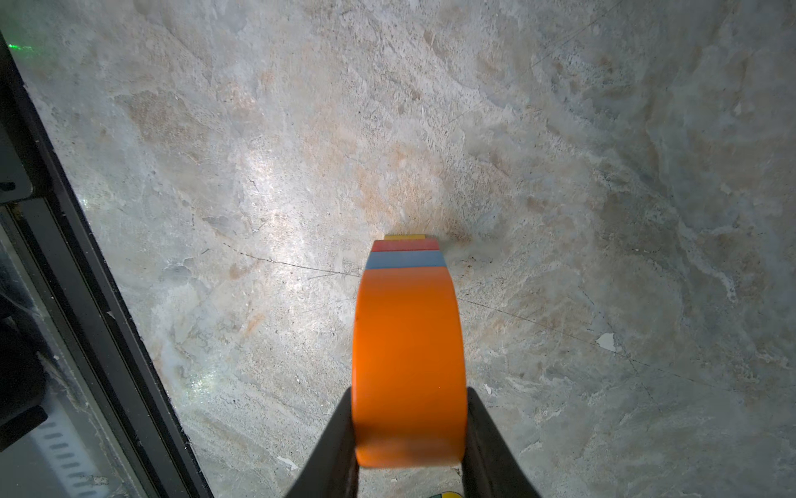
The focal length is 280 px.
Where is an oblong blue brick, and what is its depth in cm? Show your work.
Position in the image: (429, 260)
Edge pixels: (367, 260), (443, 258)
Span in pixels = √((443 − 367)² + (260 − 258)²) = 76 px
Real span ≈ 3.1 cm
Distance from the camera = focal length × real span ÷ span in pixels = 280 × 3.1 ÷ 76 = 11.4 cm
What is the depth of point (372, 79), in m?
0.19
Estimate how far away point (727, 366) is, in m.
0.26
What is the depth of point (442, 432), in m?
0.08
